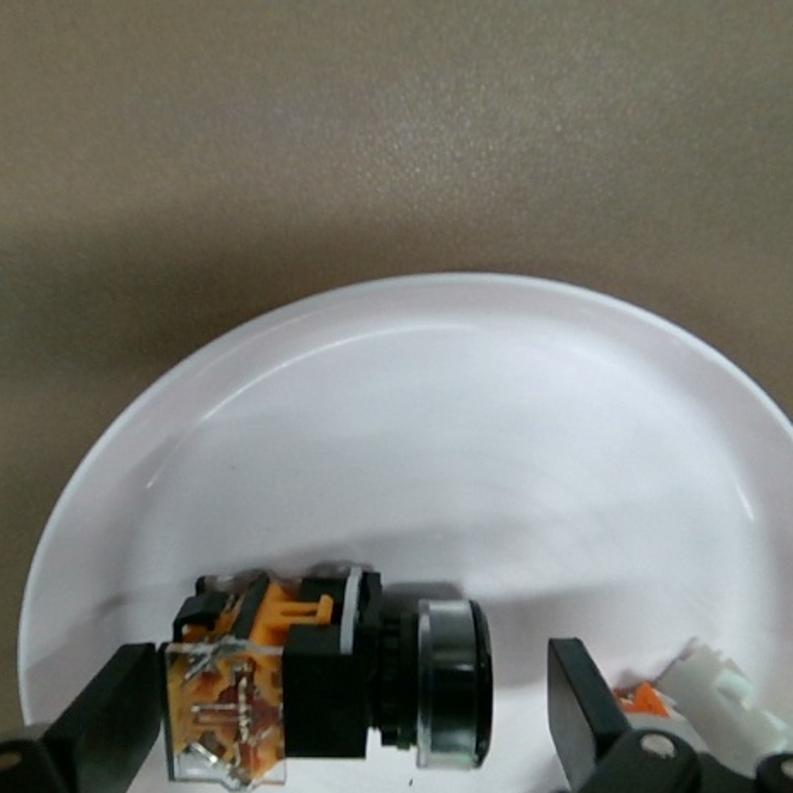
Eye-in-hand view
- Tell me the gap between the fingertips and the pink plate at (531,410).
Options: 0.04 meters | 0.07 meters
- 0.07 meters
